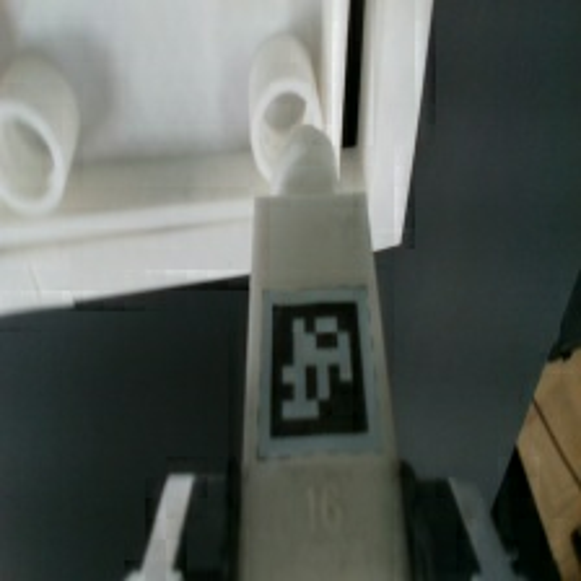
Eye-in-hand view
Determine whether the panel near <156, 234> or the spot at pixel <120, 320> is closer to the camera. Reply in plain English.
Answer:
Of the panel near <156, 234> and the spot at pixel <120, 320>, the shallower in depth is the panel near <156, 234>.
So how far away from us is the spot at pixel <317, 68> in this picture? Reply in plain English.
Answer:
From the lens, the spot at pixel <317, 68> is about 197 mm away.
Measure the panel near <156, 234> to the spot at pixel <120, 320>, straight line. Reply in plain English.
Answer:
A string stretched from the panel near <156, 234> to the spot at pixel <120, 320> would measure 73 mm.
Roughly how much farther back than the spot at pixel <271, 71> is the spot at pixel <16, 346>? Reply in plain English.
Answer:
The difference in camera distance, the spot at pixel <16, 346> minus the spot at pixel <271, 71>, is 68 mm.
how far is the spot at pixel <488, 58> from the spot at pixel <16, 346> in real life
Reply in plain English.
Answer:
The spot at pixel <16, 346> and the spot at pixel <488, 58> sit about 286 mm from each other.
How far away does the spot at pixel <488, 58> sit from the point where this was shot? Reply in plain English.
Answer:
Relative to the camera, the spot at pixel <488, 58> sits at a depth of 218 mm.
